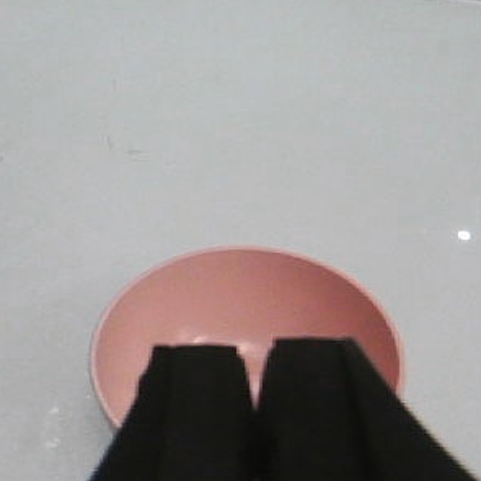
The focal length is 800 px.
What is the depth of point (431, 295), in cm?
46.5
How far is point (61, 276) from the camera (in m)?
0.469
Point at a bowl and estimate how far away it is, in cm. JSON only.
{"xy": [243, 299], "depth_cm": 40.6}
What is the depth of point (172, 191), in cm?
54.2
